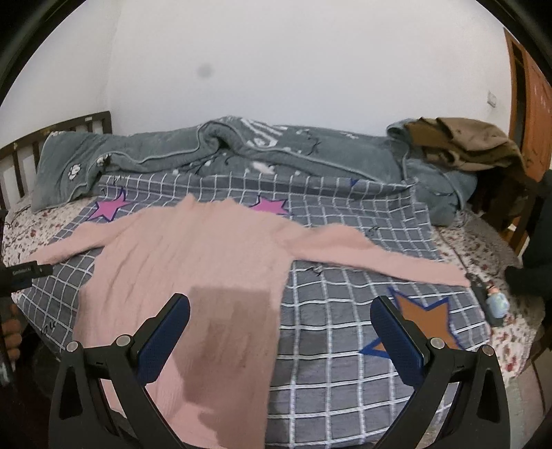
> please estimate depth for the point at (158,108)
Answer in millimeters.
831
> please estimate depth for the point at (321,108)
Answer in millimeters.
807
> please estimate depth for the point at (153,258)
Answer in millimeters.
316
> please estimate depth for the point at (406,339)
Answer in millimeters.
66
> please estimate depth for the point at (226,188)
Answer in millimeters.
583
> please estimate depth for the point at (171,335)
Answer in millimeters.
80
